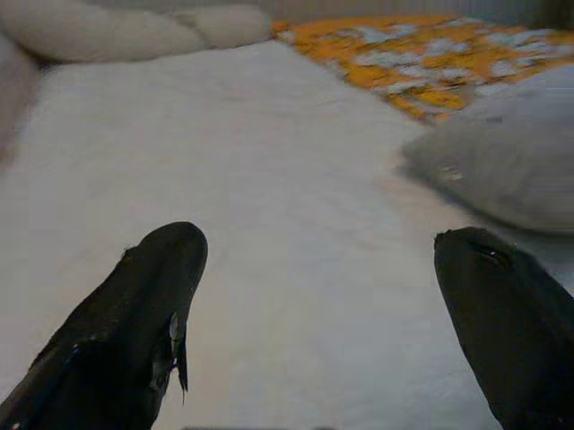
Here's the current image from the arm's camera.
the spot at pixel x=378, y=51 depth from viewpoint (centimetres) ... 103.0
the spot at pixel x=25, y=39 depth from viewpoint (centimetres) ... 88.7
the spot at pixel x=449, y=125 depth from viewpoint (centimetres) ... 47.5
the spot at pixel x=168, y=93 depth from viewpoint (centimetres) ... 81.5
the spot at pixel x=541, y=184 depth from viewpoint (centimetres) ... 35.9
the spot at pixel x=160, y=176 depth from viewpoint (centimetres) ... 53.9
